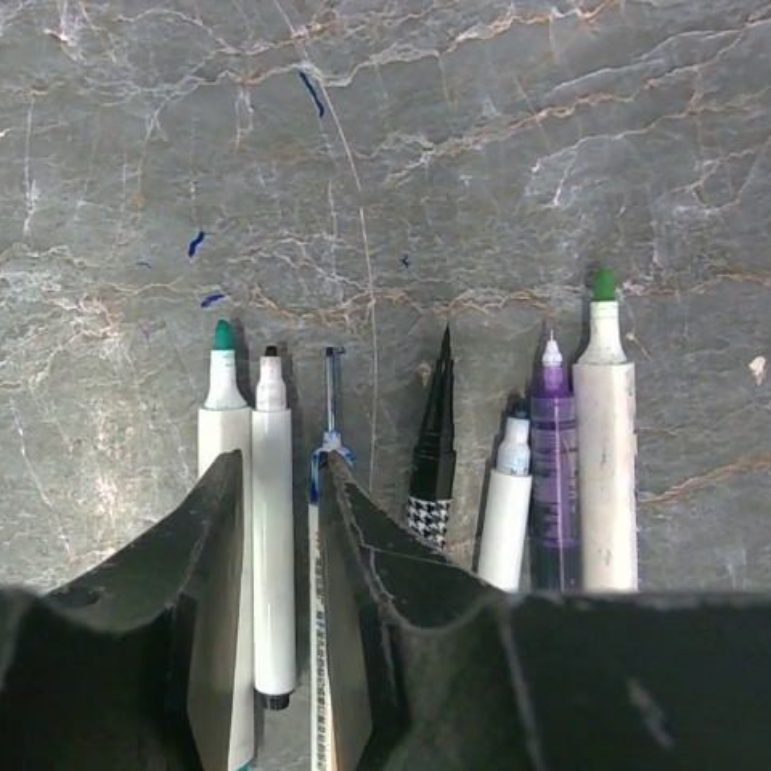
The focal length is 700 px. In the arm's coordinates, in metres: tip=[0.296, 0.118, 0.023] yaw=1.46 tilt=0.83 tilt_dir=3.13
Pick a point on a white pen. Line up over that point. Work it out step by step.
White pen: at (270, 442)
Going straight down, the gripper lands at: (285, 459)
Gap right in the picture ≈ -0.002 m
Gap up in the picture ≈ 0.004 m
Picture right, in the arm's axes = (cos(yaw), sin(yaw)) = (cos(1.46), sin(1.46)) = (0.111, 0.994)
Picture up, in the arm's axes = (-sin(yaw), cos(yaw)) = (-0.994, 0.111)
Move = gap right × picture right + gap up × picture up = -0.002 × (0.111, 0.994) + 0.004 × (-0.994, 0.111) = (-0.004, -0.002) m
Target = tip + move = (0.296, 0.118) + (-0.004, -0.002) = (0.292, 0.116) m
Distance to move = √((-0.004)² + (-0.002)²) = 0.004 m
Lined up to begin with (within 0.02 m)? 0.004 < 0.02, so yes
